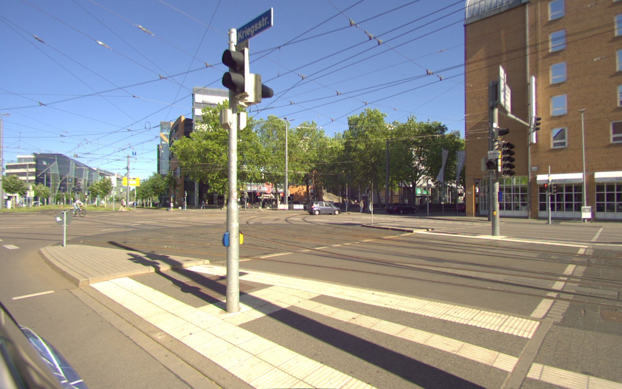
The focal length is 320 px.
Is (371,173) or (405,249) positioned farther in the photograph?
(371,173)

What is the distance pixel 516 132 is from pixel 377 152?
32.4 m

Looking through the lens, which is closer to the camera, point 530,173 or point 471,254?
point 471,254

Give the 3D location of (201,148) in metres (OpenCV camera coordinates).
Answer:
(-18.94, -7.89, 58.36)

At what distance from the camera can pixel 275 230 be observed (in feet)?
53.7

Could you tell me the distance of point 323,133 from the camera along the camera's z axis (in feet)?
254

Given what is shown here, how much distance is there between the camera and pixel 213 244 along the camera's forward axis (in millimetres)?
11072

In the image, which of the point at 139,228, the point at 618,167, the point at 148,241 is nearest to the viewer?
the point at 148,241

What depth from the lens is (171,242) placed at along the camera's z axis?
38.3ft

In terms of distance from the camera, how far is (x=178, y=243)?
37.0 feet

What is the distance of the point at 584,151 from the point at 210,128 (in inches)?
2211

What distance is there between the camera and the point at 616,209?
31354 millimetres

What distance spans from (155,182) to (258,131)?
2608 centimetres

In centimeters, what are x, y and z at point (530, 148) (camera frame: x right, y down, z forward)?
(2028, -392, 2919)

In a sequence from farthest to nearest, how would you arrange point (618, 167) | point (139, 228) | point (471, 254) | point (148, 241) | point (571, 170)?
point (571, 170) > point (618, 167) > point (139, 228) > point (148, 241) > point (471, 254)

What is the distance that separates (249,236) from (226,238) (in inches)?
47.9

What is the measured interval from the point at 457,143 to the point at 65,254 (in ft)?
230

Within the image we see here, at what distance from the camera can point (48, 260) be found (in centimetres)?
744

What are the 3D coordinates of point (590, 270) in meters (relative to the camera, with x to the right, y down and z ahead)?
(5.77, 1.53, 6.55)

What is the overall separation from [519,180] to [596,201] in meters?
5.62

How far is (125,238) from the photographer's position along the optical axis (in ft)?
42.2

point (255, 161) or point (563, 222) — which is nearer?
point (563, 222)

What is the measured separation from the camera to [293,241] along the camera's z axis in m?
11.8
